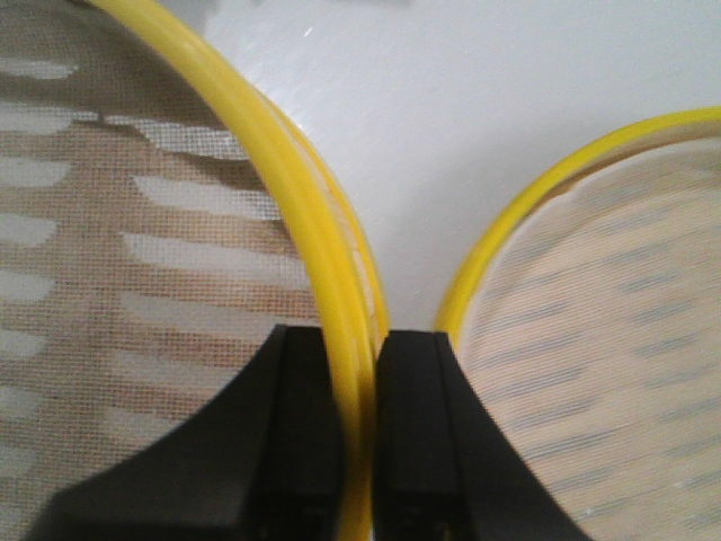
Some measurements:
Question: Give the depth of point (429, 268) relative to the camera.
a: 5.0 inches
b: 23.7 inches
c: 51.6 inches
d: 10.9 inches
Answer: d

Question: In this picture, how far from the camera is point (45, 303)?
a: 0.6 inches
b: 1.4 inches
c: 3.0 inches
d: 6.5 inches
Answer: d

Question: Tell me by how much point (417, 81) is farther from the camera than point (105, 214).
a: 5.2 inches
b: 2.7 inches
c: 10.1 inches
Answer: a

Question: Depth to point (105, 209), please.
a: 3.7 inches
b: 2.2 inches
c: 6.5 inches
Answer: c

Question: Which of the two, point (193, 308) or point (596, 402), is further from the camera?
a: point (193, 308)
b: point (596, 402)
Answer: b

Question: Straight-line distance, point (596, 402) to point (193, 308)?
a: 10.8 inches
b: 17.3 inches
c: 6.7 inches
Answer: c

